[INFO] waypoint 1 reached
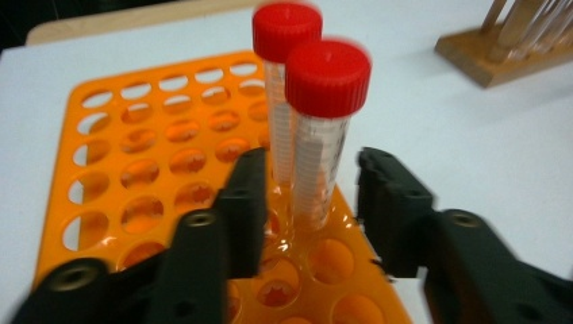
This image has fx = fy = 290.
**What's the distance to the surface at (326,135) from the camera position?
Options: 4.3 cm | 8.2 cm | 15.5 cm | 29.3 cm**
8.2 cm

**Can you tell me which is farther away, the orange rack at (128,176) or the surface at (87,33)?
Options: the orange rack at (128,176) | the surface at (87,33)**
the surface at (87,33)

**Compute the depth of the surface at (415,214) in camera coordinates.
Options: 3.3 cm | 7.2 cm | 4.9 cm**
7.2 cm

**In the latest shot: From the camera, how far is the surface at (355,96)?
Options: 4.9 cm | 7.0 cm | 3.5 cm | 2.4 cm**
7.0 cm

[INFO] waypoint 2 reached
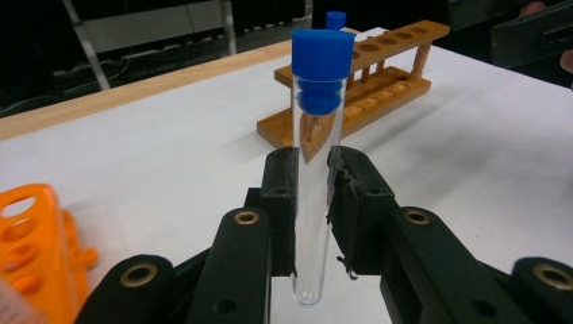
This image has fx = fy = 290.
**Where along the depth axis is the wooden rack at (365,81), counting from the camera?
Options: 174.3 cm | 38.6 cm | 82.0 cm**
38.6 cm

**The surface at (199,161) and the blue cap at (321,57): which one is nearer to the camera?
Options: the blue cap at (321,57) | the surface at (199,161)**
the blue cap at (321,57)

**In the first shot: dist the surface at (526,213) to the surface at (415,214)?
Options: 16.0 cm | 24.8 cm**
16.0 cm

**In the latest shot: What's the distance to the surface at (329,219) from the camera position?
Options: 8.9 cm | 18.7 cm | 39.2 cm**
8.9 cm

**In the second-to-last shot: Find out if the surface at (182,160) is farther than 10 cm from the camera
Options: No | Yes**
Yes

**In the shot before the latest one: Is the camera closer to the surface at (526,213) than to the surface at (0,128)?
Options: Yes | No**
Yes

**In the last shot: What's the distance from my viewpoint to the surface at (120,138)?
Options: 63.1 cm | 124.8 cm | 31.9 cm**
31.9 cm

